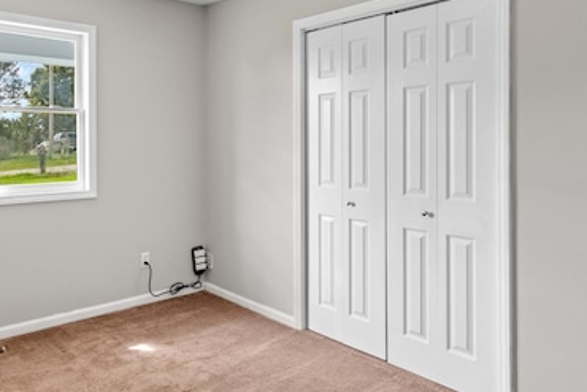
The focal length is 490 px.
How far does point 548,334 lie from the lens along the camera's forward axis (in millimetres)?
2557

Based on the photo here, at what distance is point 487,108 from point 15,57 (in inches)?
120

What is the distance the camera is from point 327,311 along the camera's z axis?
352 centimetres

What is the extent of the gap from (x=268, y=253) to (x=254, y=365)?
0.99 meters

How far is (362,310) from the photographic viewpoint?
332 cm

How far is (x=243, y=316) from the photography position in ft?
12.7

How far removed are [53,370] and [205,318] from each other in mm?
1211

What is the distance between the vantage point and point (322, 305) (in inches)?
140

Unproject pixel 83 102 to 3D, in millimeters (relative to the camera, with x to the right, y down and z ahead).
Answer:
(-1619, -717, 3556)

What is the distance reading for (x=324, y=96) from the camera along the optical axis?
133 inches

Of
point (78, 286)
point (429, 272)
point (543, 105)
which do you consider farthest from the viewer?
point (78, 286)

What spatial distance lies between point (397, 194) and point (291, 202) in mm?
867

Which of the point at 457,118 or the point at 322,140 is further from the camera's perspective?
the point at 322,140

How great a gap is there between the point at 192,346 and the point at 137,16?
2.55 m

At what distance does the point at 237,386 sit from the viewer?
9.19 ft

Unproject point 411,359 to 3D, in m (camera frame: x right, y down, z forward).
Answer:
(0.66, 0.93, 3.09)

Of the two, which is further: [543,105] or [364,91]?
[364,91]

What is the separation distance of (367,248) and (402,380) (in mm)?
761

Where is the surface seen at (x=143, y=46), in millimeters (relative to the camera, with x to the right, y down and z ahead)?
(-1226, -1219, 3809)

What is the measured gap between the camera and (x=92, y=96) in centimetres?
353

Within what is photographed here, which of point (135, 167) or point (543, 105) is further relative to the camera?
point (135, 167)

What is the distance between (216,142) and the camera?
4.22 m

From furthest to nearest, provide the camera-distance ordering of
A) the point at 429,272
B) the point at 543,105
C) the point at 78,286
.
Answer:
1. the point at 78,286
2. the point at 429,272
3. the point at 543,105
